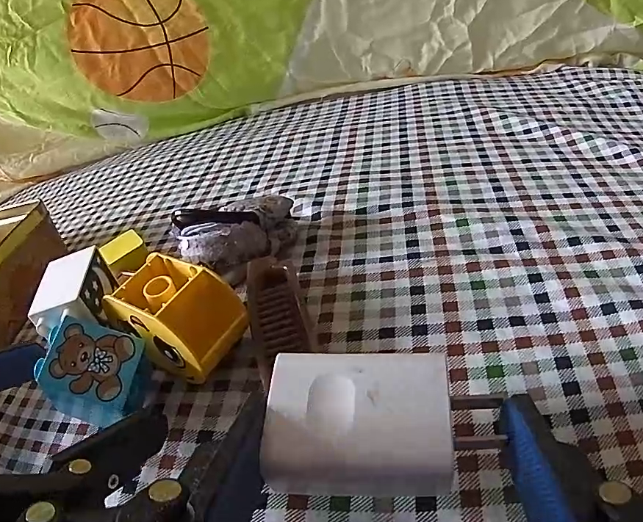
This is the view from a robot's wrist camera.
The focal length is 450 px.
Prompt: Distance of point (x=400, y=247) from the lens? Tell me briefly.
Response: The distance between the lens and point (x=400, y=247) is 22.5 cm.

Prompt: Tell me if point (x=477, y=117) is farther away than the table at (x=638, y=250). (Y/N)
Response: Y

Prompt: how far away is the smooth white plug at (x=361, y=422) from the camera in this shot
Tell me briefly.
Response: The camera sees the smooth white plug at (x=361, y=422) at a depth of 10.3 cm.

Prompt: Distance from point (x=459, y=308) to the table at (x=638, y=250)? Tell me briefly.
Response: The direct distance between the table at (x=638, y=250) and point (x=459, y=308) works out to 9.8 cm.

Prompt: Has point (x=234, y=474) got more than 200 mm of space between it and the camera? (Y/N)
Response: N

